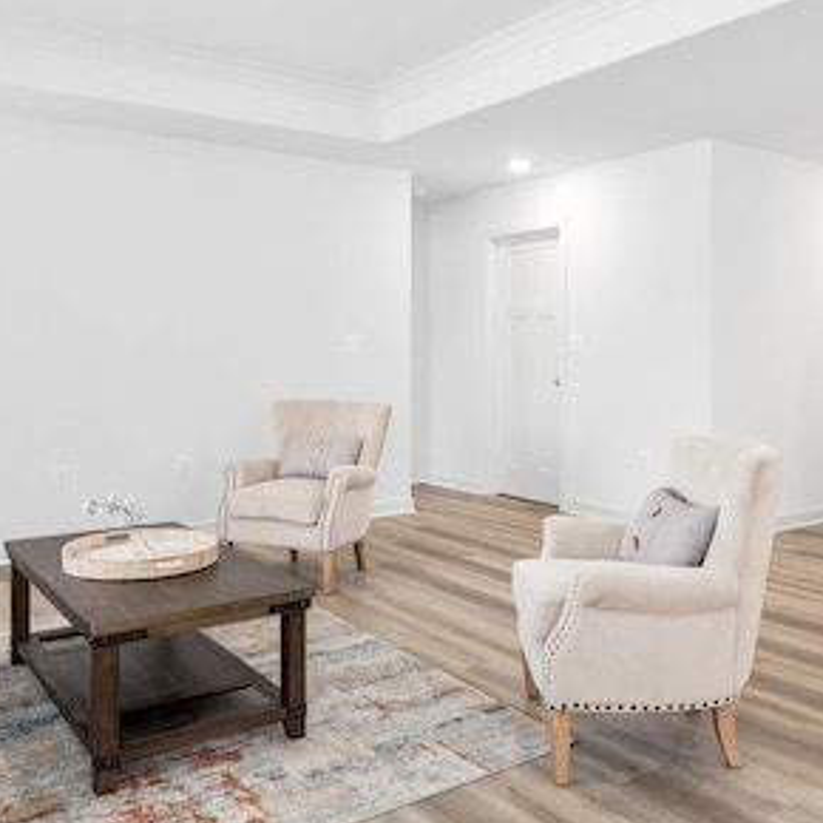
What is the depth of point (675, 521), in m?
2.68
